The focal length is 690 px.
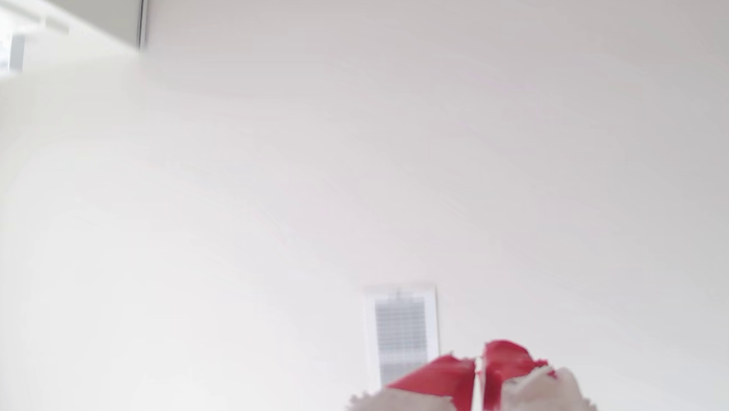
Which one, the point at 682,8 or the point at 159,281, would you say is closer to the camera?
the point at 682,8

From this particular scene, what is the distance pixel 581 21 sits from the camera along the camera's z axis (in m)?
0.709

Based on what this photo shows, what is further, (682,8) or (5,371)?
(5,371)

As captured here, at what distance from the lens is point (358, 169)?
2.451 feet

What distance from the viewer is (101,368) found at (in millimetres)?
798

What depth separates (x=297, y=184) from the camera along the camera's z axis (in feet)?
2.482

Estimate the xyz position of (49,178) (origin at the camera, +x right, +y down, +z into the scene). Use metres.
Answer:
(-0.418, -0.039, 0.804)

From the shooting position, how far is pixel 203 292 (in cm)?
77.5

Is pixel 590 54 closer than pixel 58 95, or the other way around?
pixel 590 54

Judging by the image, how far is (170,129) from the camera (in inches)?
30.54

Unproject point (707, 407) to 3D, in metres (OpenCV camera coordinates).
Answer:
(0.404, 0.240, 0.697)

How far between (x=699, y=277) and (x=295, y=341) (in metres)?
0.467

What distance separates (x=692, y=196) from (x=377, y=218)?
356mm

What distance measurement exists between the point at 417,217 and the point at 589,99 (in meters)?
0.230

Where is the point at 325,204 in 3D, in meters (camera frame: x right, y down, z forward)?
(-0.043, -0.001, 0.753)

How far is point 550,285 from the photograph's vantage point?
0.723 meters

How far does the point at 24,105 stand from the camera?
31.81 inches

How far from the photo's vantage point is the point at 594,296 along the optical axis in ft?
2.350

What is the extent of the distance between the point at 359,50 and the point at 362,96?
0.053m

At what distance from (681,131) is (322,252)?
42.6 centimetres

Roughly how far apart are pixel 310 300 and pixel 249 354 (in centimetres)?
10.1
